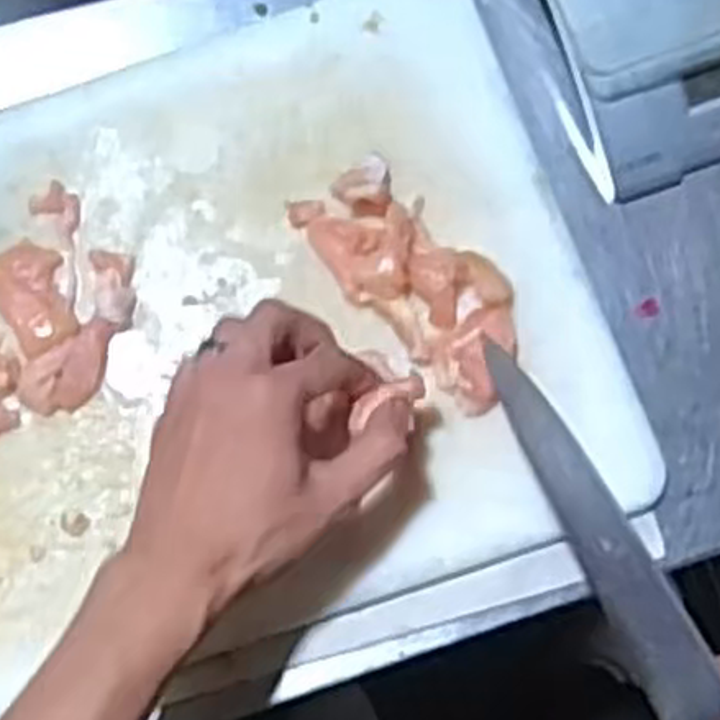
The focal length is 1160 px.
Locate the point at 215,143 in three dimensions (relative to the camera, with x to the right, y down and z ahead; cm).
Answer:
(-7.5, -11.1, 59.7)

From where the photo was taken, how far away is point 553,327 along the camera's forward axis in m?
0.582

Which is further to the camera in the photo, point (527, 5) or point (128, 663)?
point (527, 5)

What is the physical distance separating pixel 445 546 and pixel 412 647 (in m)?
0.054

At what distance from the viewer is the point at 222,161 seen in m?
0.595

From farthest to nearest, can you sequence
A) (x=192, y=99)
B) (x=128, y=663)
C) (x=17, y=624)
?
(x=192, y=99)
(x=17, y=624)
(x=128, y=663)

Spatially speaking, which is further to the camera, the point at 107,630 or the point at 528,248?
the point at 528,248

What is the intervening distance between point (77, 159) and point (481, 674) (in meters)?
0.860

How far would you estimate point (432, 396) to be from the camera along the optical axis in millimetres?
568

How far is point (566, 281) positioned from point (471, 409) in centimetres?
7.9

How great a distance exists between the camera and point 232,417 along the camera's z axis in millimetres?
479

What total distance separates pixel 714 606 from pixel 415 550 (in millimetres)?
934

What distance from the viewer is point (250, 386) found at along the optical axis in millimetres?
485

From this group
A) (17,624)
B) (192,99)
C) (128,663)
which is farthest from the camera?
(192,99)

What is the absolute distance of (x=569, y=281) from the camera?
57.9 cm

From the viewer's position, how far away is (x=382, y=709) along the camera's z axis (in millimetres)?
1315

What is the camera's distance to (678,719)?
468mm

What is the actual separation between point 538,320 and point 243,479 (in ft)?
0.620

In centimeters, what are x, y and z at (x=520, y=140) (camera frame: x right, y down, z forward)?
(7.9, -10.9, 59.1)

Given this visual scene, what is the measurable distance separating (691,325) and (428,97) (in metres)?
0.172

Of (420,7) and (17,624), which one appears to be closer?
(17,624)

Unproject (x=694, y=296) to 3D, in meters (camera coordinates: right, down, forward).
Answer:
(0.163, -0.031, 0.592)

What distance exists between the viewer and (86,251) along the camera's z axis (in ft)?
1.916
